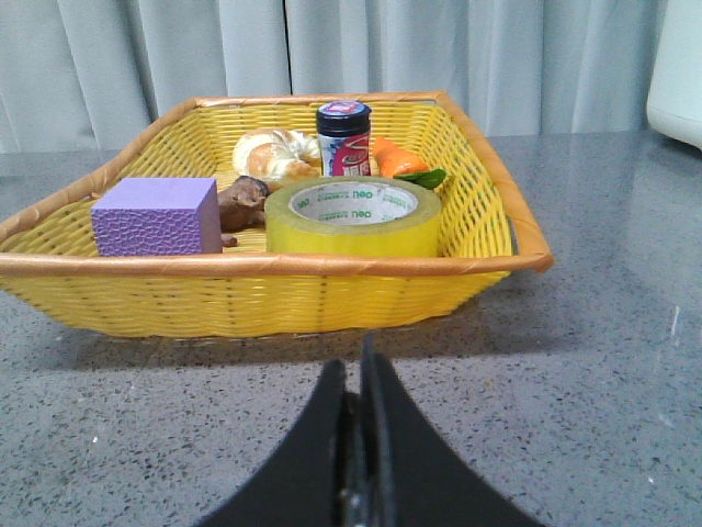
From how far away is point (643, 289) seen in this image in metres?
0.338

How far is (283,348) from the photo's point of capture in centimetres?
29.7

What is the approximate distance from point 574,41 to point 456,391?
1.990ft

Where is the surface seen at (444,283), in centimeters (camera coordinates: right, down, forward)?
(4.8, 1.6, 26.6)

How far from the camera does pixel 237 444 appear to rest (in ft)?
0.760

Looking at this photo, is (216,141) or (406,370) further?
(216,141)

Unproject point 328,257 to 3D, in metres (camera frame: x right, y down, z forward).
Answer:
(-0.009, 0.003, 0.250)

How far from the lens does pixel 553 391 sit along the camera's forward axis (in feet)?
0.831

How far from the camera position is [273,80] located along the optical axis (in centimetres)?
72.3

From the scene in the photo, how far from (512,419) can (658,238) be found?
24.9 cm

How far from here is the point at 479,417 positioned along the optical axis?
0.239 m

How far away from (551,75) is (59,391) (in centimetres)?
68.5

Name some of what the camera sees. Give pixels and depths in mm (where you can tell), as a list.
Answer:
- tape [353, 217]
- yellow basket [274, 291]: 270 mm
- dark can [343, 137]: 465 mm
- bread roll [274, 154]: 496 mm
- purple block [156, 216]: 312 mm

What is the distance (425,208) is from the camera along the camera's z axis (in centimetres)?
33.0

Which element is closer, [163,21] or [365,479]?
[365,479]

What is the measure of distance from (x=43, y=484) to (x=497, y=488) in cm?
17.8

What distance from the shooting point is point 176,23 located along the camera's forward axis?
2.309ft

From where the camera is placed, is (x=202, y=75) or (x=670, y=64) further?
(x=202, y=75)
